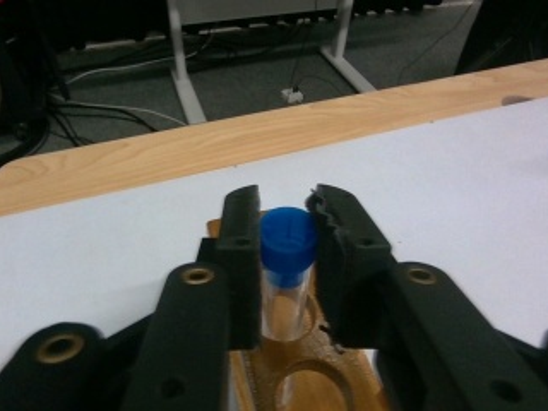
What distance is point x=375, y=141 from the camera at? Roughly 34.1 cm.
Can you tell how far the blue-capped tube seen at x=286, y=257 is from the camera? Roughly 9.2 cm.
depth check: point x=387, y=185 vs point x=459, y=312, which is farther Point x=387, y=185.
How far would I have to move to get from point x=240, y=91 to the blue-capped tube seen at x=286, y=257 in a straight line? Roughly 157.7 cm.
